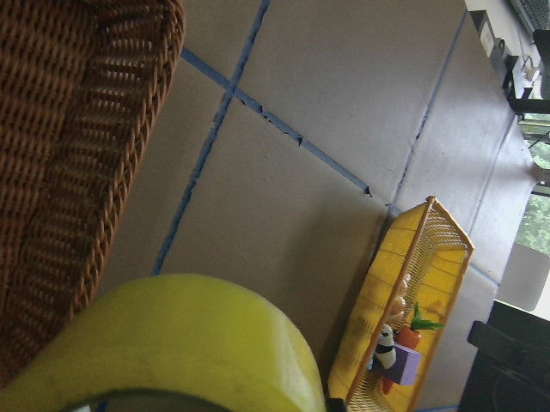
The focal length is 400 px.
Say the depth of the spot at pixel (383, 97). I need it in mm. Tell me briefly. -> About 690 millimetres from the camera.
So how far is the spot at pixel (76, 168) from the spot at pixel (251, 43) in mm? Answer in a sentence. -> It's about 246 millimetres.
Tell me the distance between the camera and the spot at pixel (404, 213). I need it in mm. Tell me briefly. -> 726 millimetres or so.
Find the depth of the spot at pixel (301, 81). I need it in mm. Tell me briefly. -> Approximately 531 millimetres.
What's the distance from my viewpoint to the spot at pixel (76, 168) in mm? Tell me briefly. -> Depth: 313 millimetres.
How much distance separates the camera from the spot at pixel (178, 357) in mm? Tell me briefly. -> Roughly 130 millimetres from the viewpoint.
